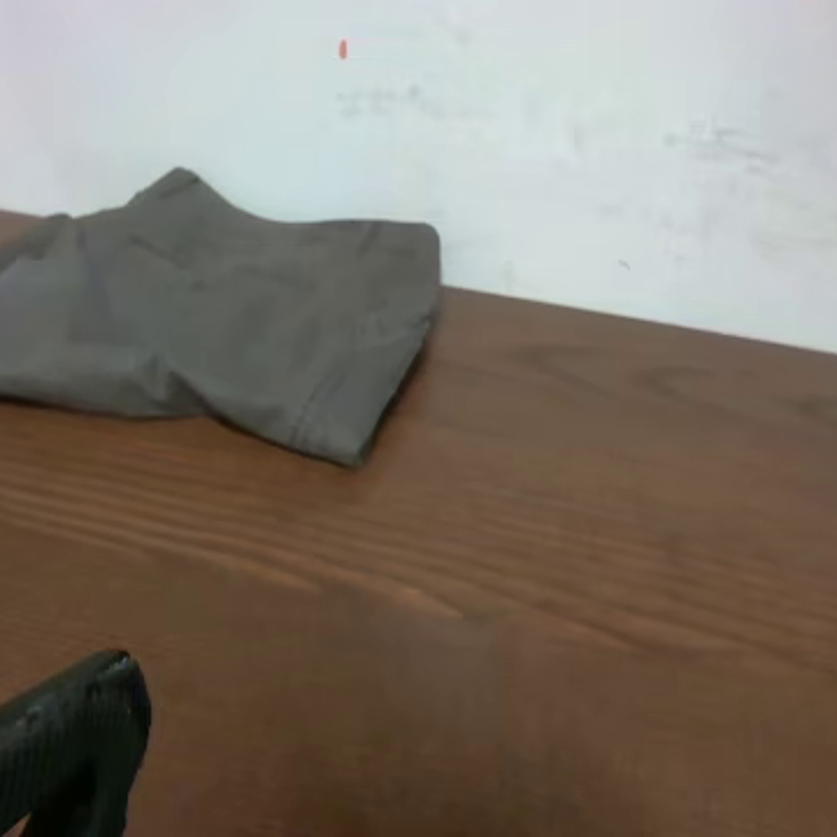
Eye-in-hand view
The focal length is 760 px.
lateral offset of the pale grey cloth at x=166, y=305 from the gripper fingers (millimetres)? left: 210 millimetres
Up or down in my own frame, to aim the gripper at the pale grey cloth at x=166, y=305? down
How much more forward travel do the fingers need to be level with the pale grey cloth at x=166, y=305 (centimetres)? approx. 37.8 centimetres
